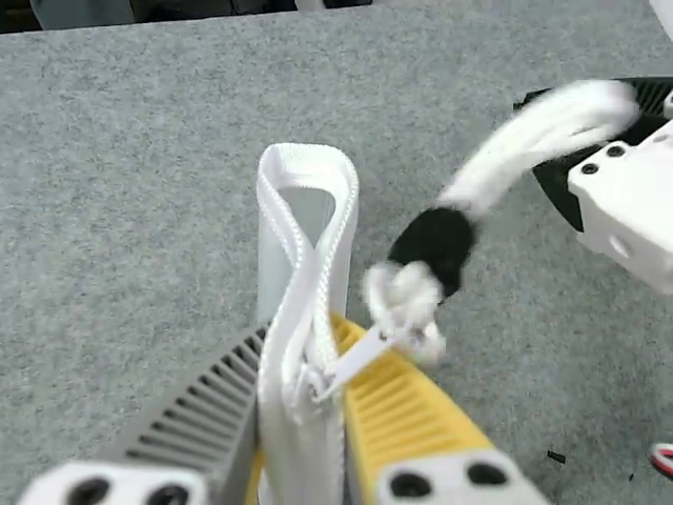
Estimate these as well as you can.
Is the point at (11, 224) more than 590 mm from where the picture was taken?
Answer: No.
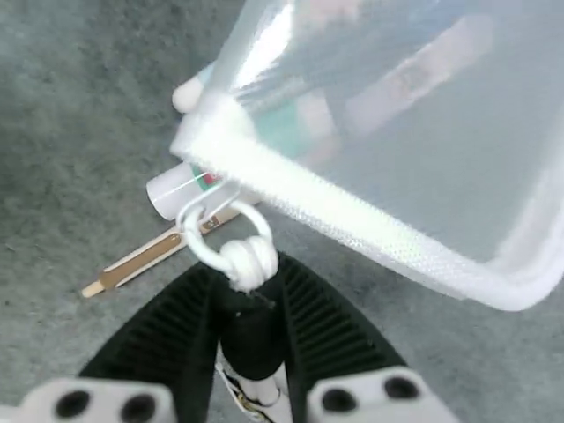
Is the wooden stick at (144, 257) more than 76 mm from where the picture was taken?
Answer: Yes.
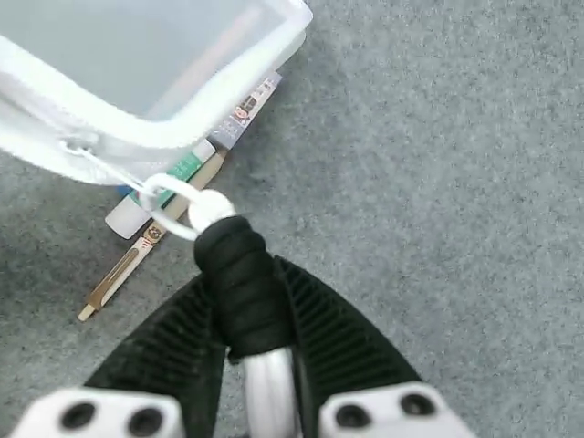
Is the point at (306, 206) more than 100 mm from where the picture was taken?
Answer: Yes.
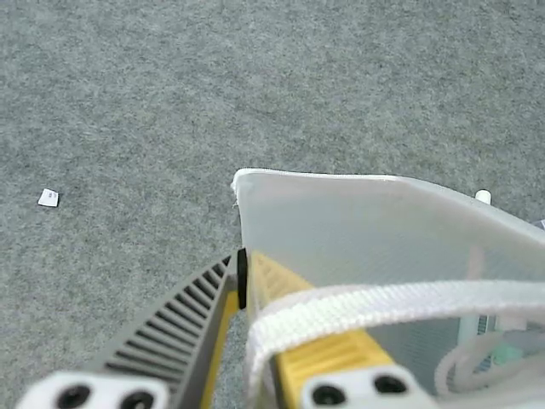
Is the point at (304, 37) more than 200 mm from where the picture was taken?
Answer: Yes.
